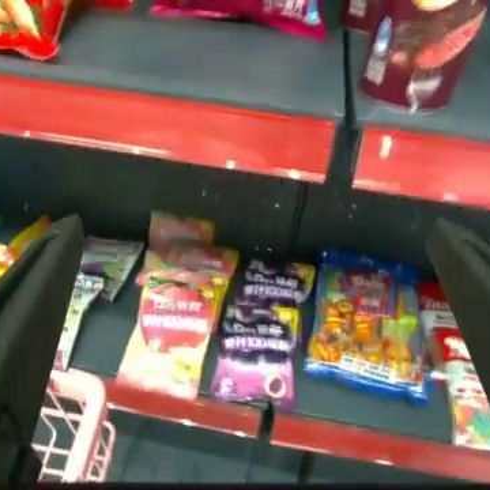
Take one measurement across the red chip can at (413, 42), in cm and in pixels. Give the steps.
Physical span ≈ 6.4 cm
Opposite edges: (373, 27), (466, 63)
Span in the image = √((466 - 373)² + (63 - 27)²) = 100 px
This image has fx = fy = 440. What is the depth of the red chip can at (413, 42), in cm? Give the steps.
Distance = focal length × physical span / span in the image = 440 × 6.4 / 100 = 28.2 cm
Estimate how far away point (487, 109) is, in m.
0.299
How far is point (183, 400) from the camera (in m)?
0.582
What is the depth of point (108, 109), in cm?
30.5
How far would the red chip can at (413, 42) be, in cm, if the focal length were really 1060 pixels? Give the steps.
Distance = focal length × physical span / span in the image = 1060 × 6.4 / 100 = 67.8 cm
